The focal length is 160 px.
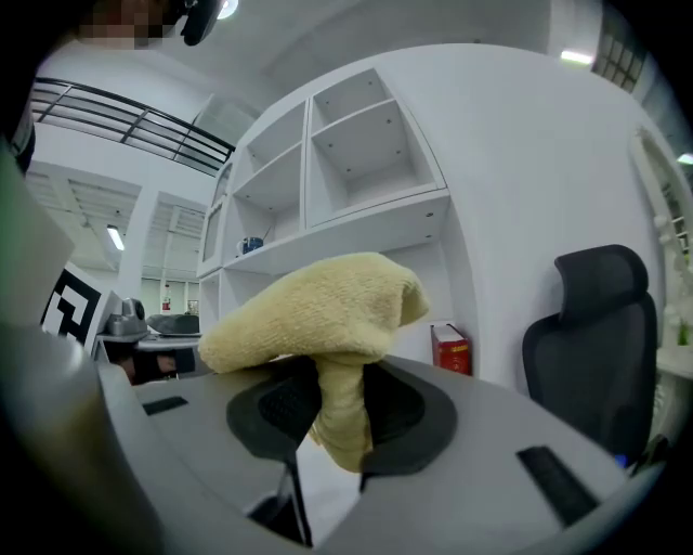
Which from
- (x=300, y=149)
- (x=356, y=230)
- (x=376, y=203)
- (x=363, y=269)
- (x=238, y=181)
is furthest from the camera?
(x=238, y=181)

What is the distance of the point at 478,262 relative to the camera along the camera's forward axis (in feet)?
0.651

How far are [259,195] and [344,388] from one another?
76.1 cm

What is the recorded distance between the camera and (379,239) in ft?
1.324

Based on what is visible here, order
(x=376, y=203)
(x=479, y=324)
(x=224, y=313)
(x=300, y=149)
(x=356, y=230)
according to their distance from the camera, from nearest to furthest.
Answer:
1. (x=479, y=324)
2. (x=376, y=203)
3. (x=356, y=230)
4. (x=300, y=149)
5. (x=224, y=313)

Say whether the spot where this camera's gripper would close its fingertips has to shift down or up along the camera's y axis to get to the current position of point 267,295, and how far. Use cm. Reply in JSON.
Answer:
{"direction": "up", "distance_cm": 4.4}

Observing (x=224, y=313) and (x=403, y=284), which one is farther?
(x=224, y=313)

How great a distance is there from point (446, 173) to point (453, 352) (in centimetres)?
30.1

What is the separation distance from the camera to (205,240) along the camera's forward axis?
0.635 metres

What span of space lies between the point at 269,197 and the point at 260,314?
735mm

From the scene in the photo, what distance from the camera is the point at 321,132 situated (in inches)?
14.83

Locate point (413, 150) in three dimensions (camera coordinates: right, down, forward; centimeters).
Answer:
(17.5, -33.0, 35.6)

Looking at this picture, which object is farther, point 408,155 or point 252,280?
point 252,280

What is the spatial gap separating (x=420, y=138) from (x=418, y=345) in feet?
1.685

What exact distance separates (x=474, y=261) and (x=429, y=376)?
0.212 m

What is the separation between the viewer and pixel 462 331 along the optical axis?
0.936 ft

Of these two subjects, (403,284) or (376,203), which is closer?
(403,284)

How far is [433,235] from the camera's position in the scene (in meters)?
0.394

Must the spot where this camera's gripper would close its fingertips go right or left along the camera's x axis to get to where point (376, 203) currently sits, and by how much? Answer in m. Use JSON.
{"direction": "right", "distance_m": 0.059}

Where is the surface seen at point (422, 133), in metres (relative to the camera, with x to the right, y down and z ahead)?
(0.149, -0.277, 0.246)

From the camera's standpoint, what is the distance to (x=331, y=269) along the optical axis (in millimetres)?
68

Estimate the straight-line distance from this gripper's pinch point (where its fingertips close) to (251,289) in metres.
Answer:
0.619

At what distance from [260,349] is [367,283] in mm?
53

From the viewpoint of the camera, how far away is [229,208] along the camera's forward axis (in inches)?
21.64

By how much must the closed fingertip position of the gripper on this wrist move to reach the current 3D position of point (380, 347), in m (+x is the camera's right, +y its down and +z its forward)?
(0.021, -0.022, -0.041)

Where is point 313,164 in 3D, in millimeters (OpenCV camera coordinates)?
(-90, -293, 383)

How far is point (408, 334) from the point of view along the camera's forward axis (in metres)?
0.457
